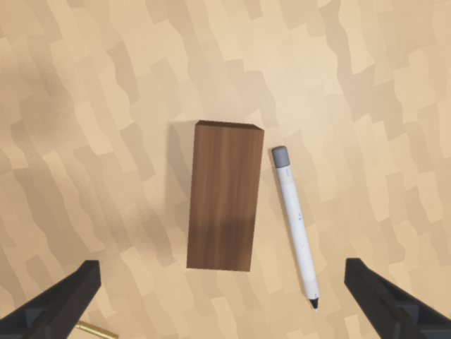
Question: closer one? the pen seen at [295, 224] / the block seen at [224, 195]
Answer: the block

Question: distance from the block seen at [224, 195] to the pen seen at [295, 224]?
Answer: 7.7 cm

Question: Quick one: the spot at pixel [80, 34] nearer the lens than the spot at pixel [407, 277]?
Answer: yes

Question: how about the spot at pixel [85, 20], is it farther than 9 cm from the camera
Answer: yes

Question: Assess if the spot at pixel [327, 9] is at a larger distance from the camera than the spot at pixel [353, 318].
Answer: no

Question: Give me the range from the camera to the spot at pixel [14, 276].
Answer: 24.8 cm

